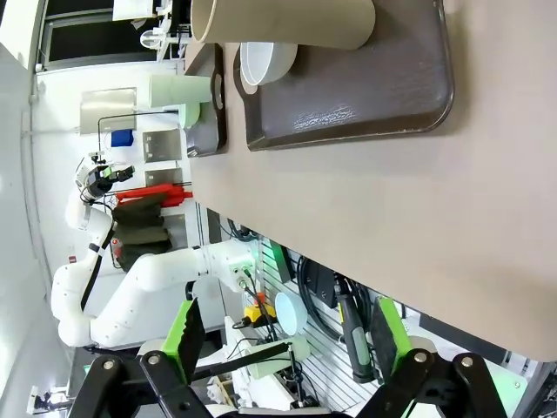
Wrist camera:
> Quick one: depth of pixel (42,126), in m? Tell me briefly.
3.16 m or so.
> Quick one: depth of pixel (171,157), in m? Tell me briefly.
3.99 m or so.
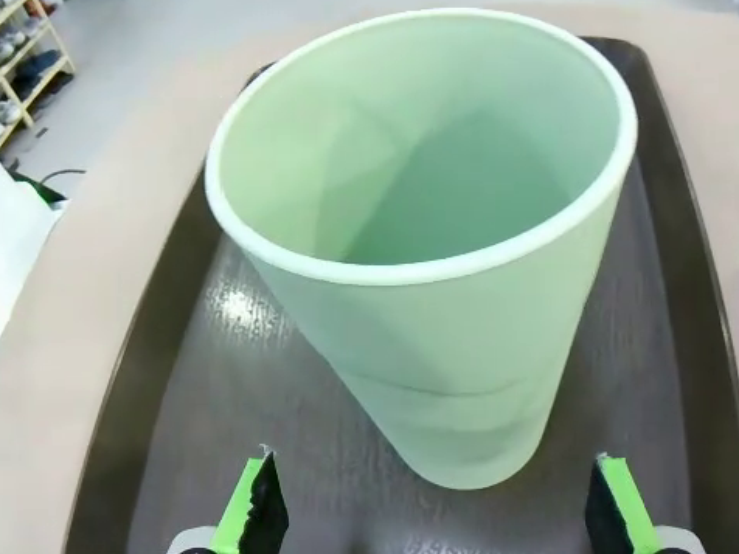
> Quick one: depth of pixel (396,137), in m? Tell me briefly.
0.14 m or so.
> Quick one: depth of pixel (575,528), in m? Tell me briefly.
0.19 m or so.
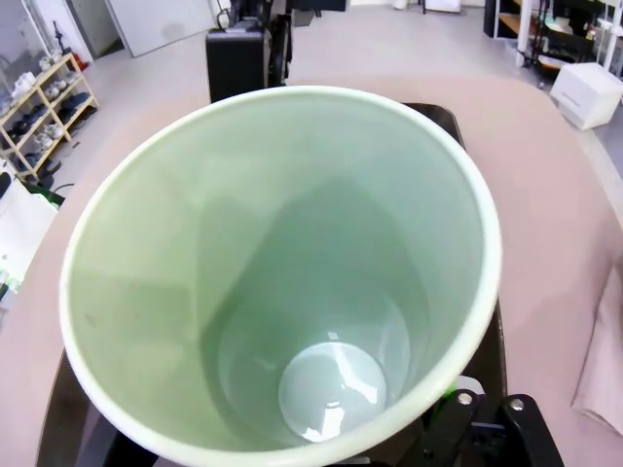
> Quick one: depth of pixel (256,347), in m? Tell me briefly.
0.15 m or so.
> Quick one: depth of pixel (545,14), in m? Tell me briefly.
1.55 m or so.
